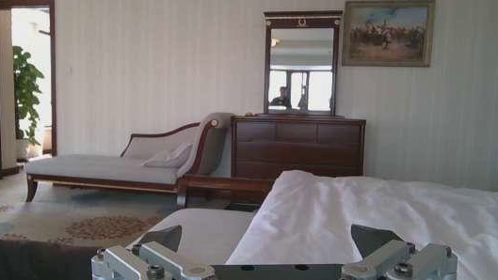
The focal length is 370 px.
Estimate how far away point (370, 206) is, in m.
1.181
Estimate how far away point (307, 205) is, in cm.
118.1
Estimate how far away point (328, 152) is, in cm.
314.4
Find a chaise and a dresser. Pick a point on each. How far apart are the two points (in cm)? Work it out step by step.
Chaise: pixel (154, 161), depth ≈ 319.9 cm
Dresser: pixel (271, 145), depth ≈ 321.7 cm
Difference across the image ≈ 101.5 cm
Depth difference = 321.7 - 319.9 = 1.8 cm
Straight-line distance = √(difference across the image² + depth difference²) = √(101.5² + 1.8²) = 101.5 cm
